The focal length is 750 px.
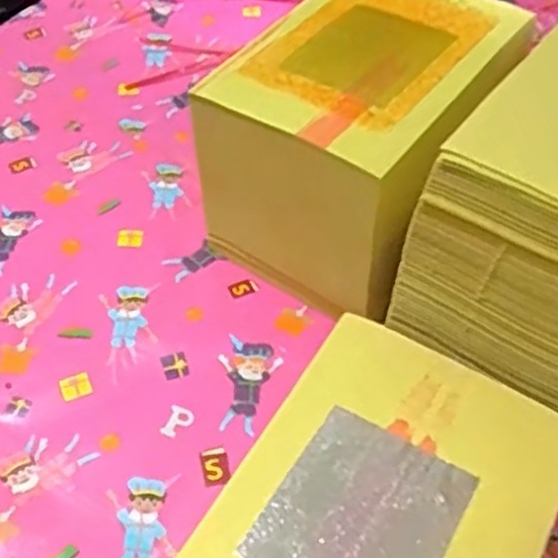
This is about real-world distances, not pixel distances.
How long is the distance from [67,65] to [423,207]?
1.578 ft

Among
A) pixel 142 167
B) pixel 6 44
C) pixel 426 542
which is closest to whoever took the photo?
pixel 426 542

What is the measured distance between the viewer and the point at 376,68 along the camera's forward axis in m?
0.526

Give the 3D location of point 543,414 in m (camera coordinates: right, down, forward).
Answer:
(0.153, 0.078, 0.435)

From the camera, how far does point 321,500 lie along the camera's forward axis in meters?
0.401

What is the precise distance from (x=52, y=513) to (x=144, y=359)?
0.416 ft

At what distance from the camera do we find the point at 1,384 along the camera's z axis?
0.532 m

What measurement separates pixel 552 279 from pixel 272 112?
20.4 centimetres

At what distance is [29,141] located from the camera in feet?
2.292

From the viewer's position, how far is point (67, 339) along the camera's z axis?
0.559 m

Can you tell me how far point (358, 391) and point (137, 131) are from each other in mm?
387

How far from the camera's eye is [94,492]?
0.486 meters

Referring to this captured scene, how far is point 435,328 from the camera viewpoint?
495mm

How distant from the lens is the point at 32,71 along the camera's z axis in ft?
2.518

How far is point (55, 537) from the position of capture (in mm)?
464

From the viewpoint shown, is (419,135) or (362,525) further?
(419,135)

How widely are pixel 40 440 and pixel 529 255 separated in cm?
33.6

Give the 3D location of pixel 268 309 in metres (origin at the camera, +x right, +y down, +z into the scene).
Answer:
(-0.008, 0.024, 0.584)

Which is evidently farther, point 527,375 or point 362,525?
point 527,375

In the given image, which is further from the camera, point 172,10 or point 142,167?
point 172,10

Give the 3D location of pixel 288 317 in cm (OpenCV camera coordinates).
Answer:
(0.8, 3.0, 58.1)

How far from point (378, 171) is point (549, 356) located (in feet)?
0.500

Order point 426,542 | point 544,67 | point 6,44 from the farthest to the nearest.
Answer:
point 6,44 → point 544,67 → point 426,542
